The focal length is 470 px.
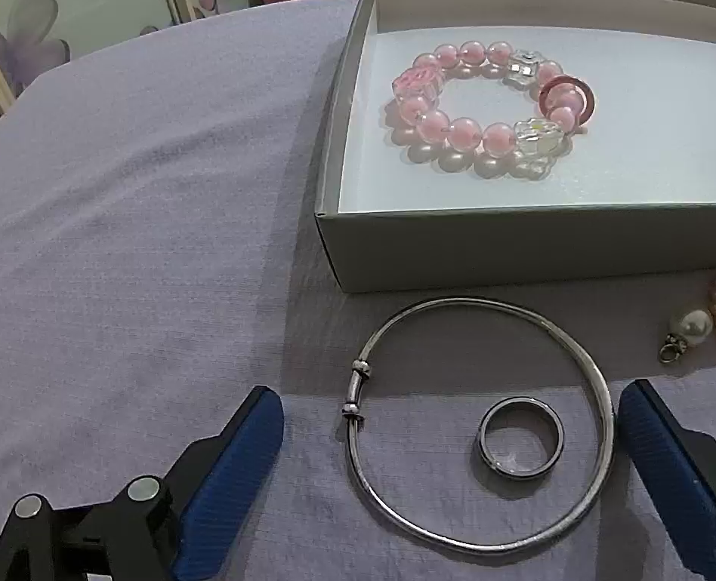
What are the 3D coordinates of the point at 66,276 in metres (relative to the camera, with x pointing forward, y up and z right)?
(0.168, 0.004, -0.124)

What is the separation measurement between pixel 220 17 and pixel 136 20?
3.252 feet

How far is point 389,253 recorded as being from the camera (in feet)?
0.392

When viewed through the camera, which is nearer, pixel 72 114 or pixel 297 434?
pixel 297 434

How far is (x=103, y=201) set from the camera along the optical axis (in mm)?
191

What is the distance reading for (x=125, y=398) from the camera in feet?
0.433

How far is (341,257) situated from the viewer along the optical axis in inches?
4.86

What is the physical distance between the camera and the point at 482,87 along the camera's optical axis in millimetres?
186

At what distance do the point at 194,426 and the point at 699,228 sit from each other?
15.0 cm

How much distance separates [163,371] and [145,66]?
24.4cm

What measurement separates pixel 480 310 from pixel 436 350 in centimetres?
1.8

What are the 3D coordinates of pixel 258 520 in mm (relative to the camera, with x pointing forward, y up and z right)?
(106, -57, -27)

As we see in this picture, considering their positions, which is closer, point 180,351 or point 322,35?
point 180,351

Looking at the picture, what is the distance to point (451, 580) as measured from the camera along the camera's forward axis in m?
0.090

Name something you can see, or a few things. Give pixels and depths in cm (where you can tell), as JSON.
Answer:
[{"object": "tabletop", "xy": [114, 227], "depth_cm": 17.9}, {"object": "grey box", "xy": [643, 247], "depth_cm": 10.9}, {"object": "pink bead bracelet", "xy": [489, 103]}, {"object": "silver bangle", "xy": [480, 423]}]

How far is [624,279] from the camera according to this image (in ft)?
0.406

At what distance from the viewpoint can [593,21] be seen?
8.50 inches

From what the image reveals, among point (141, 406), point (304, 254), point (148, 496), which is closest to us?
point (148, 496)
